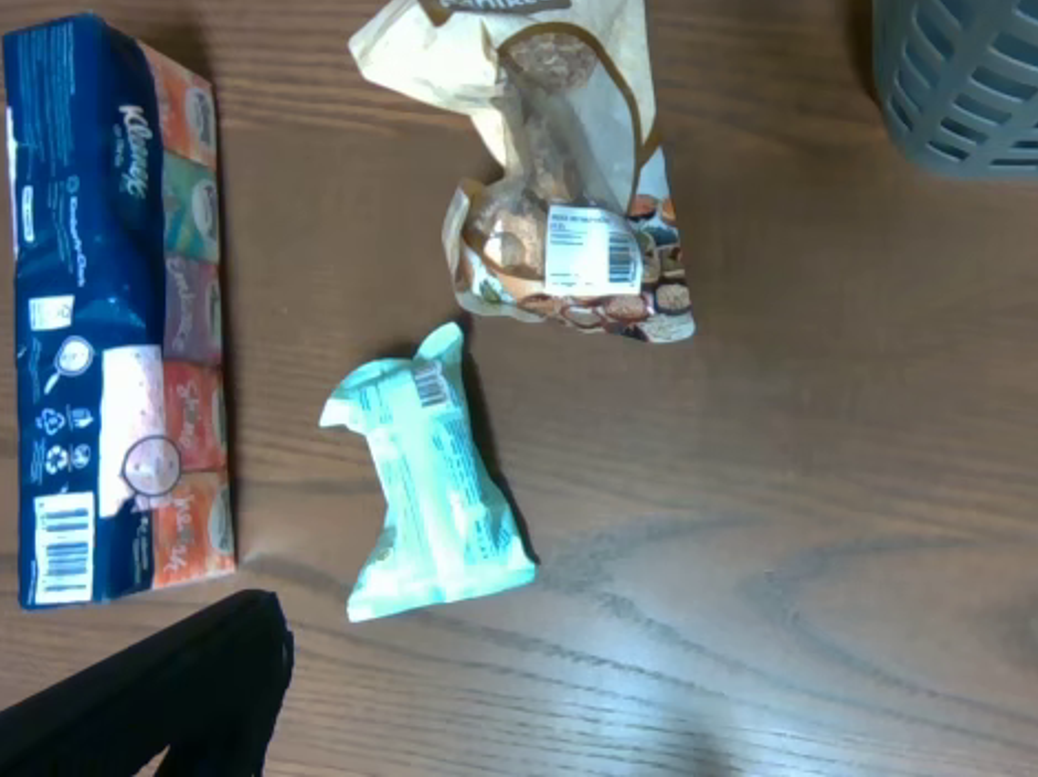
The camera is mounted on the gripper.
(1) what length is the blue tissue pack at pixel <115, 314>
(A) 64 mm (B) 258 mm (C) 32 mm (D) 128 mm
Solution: (B) 258 mm
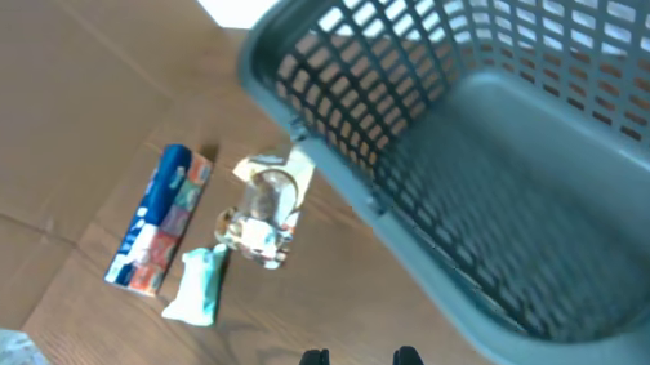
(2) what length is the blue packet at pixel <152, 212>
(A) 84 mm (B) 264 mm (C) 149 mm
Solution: (B) 264 mm
